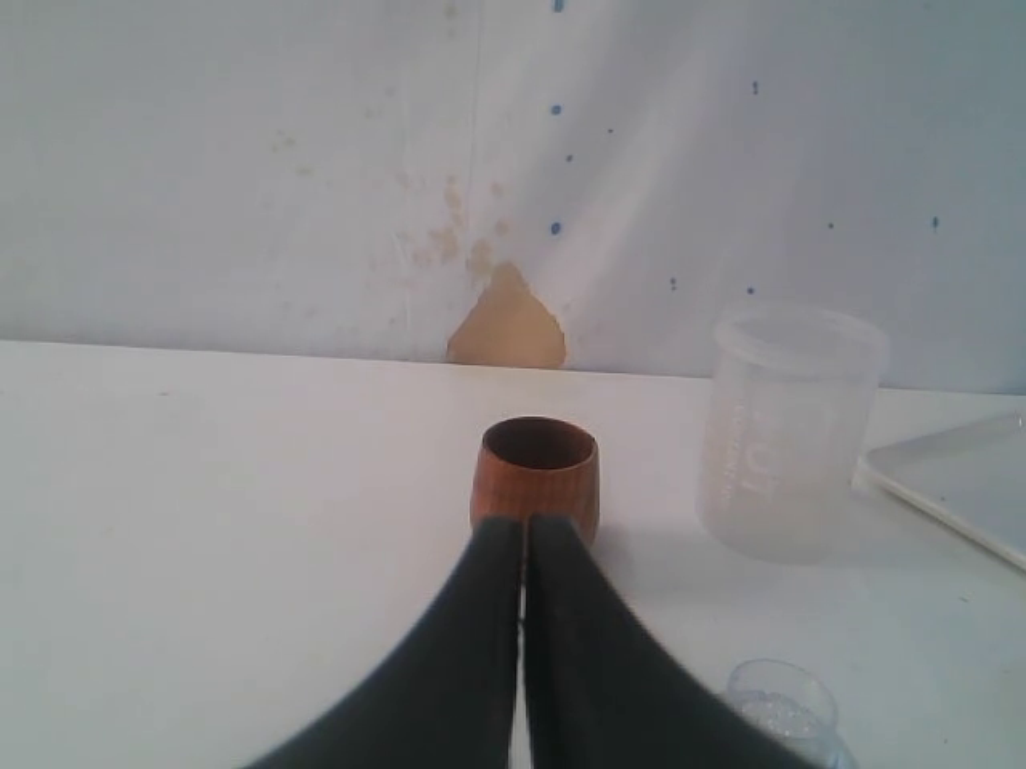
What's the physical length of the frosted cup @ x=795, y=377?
163 mm
